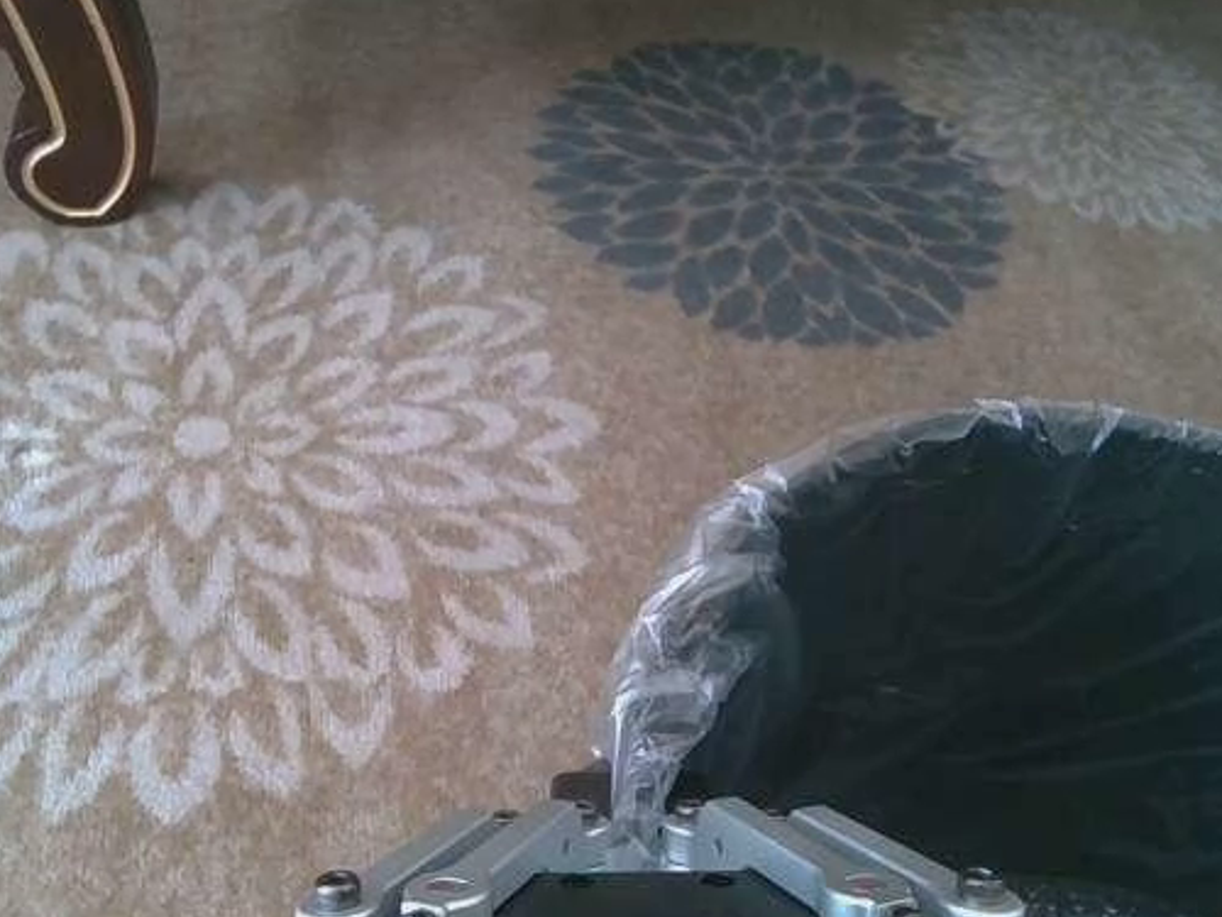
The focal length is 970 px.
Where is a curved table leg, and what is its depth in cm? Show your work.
Location: (69, 23)
Endpoints: (23, 98), (155, 72)
Size in pixels = sqrt((155 - 23)^2 + (98 - 72)^2) = 135 px
True size: about 7.8 cm
Distance = focal length * true size / size in pixels = 970 * 7.8 / 135 = 56.0 cm
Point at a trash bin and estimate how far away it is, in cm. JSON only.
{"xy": [1042, 639], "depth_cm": 22.7}
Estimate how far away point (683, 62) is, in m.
0.82
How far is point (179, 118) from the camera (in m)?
0.70
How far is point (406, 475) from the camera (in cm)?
55.4
